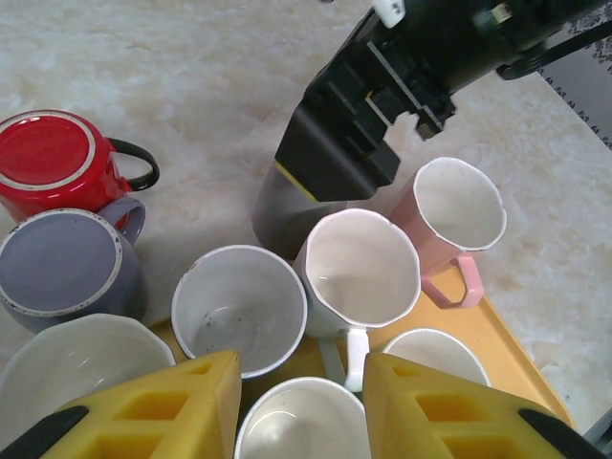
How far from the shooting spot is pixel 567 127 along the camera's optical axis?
1.877 feet

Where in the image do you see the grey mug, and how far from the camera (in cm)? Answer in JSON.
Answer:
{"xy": [273, 215], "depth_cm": 31.8}

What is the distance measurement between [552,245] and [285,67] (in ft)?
1.31

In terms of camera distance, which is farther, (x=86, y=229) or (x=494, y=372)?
(x=494, y=372)

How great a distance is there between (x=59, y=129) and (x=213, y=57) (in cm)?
24.5

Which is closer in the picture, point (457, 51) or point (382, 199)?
point (457, 51)

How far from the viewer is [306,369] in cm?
31.6

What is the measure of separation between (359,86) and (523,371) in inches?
13.21

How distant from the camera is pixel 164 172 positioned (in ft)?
1.24

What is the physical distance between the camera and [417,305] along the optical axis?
37.0 centimetres

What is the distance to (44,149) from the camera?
10.47 inches

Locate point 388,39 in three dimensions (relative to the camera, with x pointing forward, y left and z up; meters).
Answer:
(0.179, -0.043, 0.093)

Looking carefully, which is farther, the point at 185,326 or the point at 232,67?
the point at 232,67

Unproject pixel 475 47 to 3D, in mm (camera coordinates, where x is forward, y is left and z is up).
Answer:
(169, -80, 84)

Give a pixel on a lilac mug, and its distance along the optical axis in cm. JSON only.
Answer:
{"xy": [62, 263], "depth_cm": 23.4}

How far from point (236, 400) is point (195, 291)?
17.3 cm

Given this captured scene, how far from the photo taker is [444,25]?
16.9 cm

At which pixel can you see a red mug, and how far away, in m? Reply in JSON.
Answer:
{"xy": [53, 163], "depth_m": 0.263}

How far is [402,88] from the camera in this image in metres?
0.17

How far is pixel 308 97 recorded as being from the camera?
0.17 m
